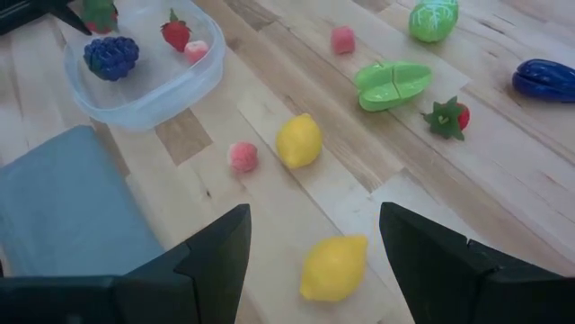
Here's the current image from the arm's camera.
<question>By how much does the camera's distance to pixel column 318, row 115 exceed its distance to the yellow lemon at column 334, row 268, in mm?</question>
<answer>Close to 106 mm.</answer>
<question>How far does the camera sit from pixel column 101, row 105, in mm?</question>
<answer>The depth is 352 mm.</answer>
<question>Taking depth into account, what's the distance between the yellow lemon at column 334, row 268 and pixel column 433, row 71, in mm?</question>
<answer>About 247 mm.</answer>
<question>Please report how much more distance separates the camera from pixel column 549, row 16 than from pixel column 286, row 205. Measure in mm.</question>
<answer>Pixel column 549, row 16 sits 69 mm further back.</answer>
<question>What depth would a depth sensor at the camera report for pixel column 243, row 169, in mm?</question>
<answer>It's 283 mm away.</answer>
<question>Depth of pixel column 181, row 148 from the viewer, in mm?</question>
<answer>Maybe 315 mm.</answer>
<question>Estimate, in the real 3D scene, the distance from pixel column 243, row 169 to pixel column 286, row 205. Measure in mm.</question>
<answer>Looks like 54 mm.</answer>
